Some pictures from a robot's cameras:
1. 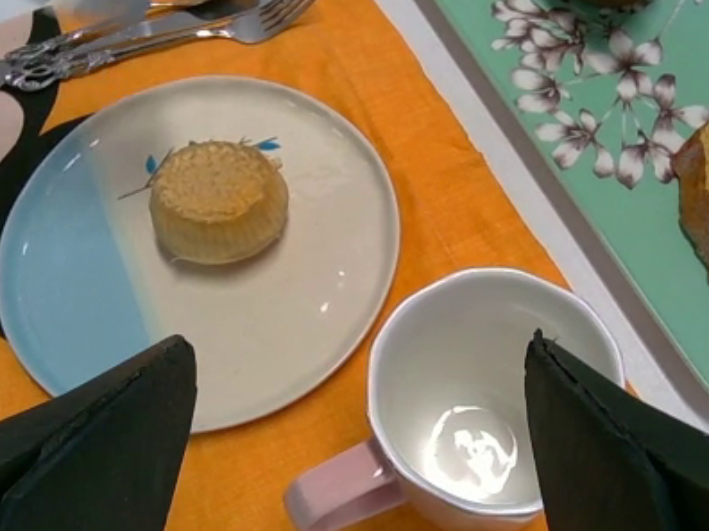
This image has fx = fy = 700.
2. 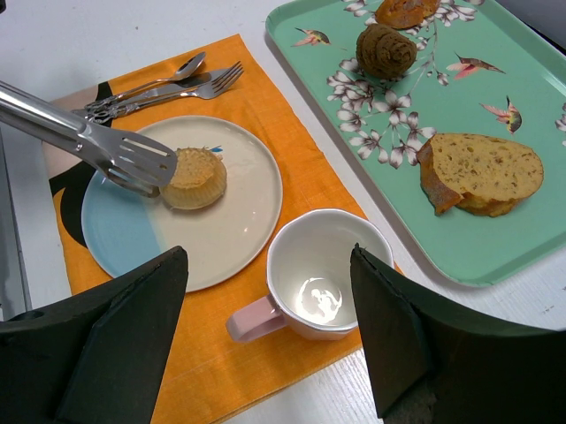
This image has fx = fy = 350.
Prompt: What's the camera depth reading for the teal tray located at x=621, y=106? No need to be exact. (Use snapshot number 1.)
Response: 399 mm

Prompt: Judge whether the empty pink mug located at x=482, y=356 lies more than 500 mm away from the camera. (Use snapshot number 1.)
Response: no

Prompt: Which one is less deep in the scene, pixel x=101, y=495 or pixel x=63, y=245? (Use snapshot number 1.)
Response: pixel x=101, y=495

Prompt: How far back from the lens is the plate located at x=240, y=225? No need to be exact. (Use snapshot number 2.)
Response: 350 mm

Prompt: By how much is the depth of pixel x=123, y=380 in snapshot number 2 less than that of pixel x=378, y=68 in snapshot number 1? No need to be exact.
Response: 332 mm

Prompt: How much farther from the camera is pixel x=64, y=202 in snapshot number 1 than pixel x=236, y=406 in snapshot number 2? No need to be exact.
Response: 109 mm

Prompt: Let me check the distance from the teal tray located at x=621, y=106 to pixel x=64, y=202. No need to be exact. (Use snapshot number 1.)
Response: 318 mm

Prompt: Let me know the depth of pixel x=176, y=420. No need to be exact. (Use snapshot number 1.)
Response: 134 mm

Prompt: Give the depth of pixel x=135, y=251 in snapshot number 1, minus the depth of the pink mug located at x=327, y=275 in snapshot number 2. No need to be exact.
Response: 64 mm

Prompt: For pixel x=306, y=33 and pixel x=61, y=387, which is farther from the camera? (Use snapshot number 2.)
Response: pixel x=306, y=33

